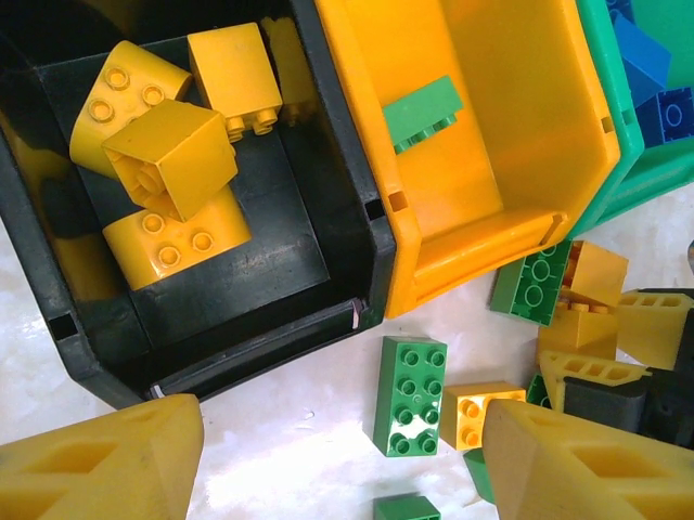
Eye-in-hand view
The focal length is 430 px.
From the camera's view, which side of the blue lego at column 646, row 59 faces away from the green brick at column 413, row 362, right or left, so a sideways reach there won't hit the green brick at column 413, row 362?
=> right
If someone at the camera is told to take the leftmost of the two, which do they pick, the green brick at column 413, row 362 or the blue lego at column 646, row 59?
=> the green brick
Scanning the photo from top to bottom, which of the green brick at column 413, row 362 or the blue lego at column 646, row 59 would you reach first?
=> the blue lego
